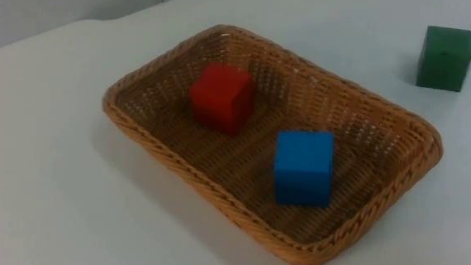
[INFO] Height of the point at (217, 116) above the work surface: 0.036 m
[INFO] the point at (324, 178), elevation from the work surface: 0.054 m
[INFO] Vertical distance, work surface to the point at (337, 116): 0.034 m
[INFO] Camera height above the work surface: 0.396 m
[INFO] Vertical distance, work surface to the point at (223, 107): 0.051 m
